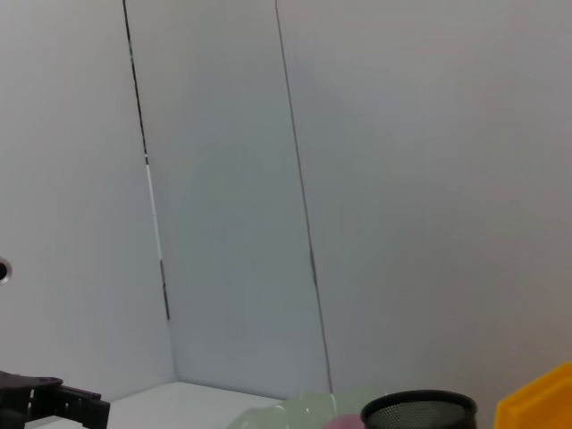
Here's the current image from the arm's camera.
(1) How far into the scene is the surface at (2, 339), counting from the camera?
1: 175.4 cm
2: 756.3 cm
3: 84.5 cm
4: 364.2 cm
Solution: 3
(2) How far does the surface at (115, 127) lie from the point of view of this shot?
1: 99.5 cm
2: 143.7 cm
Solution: 1
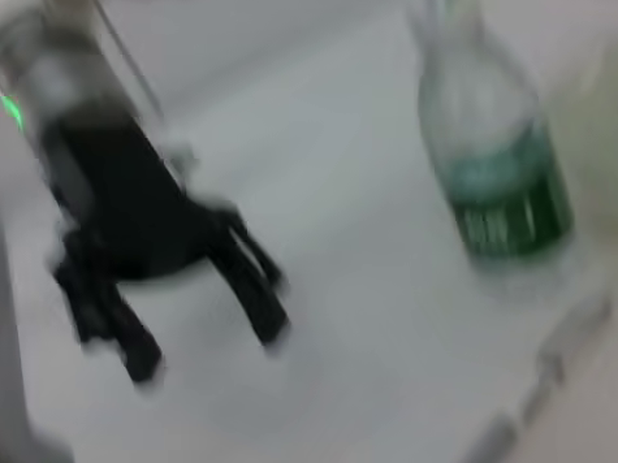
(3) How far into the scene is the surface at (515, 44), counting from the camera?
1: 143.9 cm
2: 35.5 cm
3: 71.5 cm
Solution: 3
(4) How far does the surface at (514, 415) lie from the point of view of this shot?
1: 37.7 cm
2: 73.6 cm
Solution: 1
